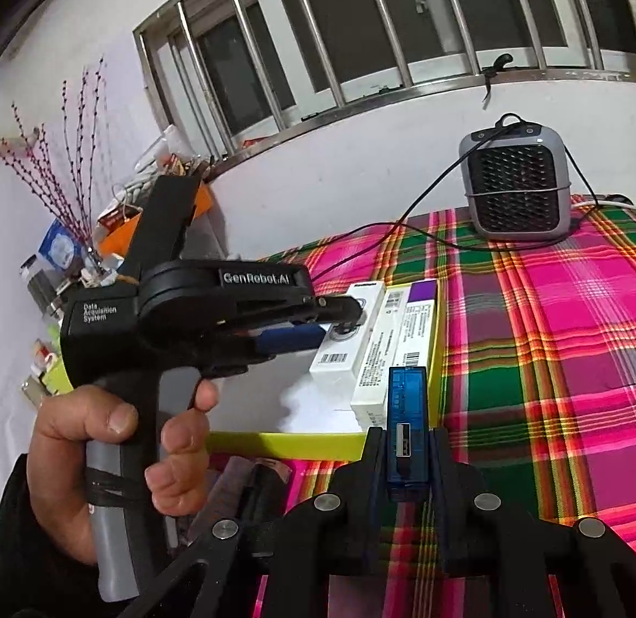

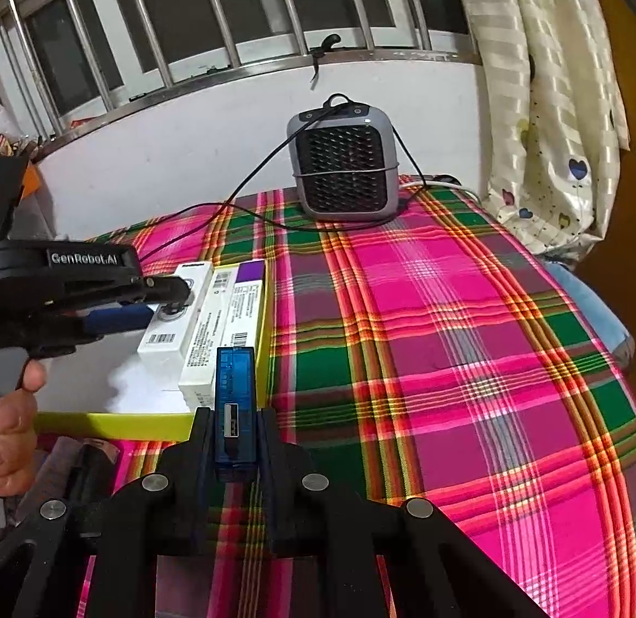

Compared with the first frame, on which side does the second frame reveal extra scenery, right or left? right
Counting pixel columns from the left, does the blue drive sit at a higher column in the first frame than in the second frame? yes
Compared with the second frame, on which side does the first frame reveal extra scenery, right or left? left
